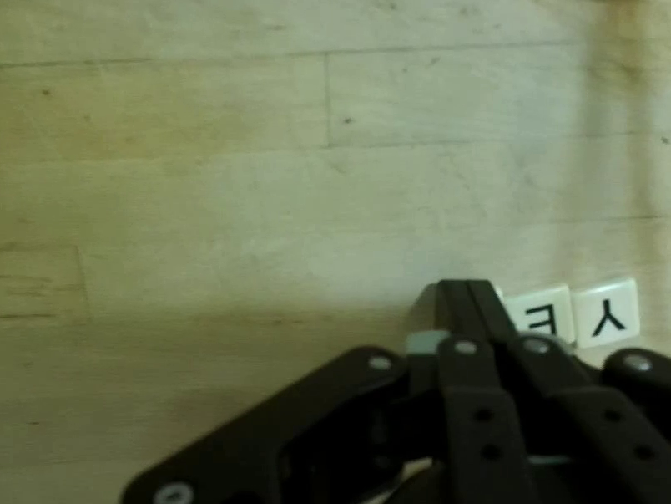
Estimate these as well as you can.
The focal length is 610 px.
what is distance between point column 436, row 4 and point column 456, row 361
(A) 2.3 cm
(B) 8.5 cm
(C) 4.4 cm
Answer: B
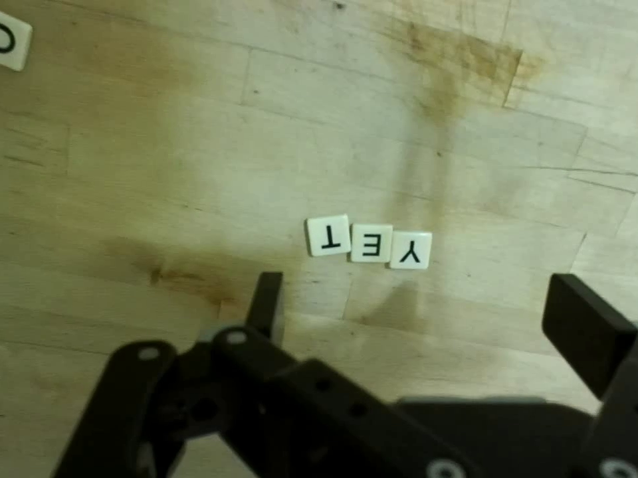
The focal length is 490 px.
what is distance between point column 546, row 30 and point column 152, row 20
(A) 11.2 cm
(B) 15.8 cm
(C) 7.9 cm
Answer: B
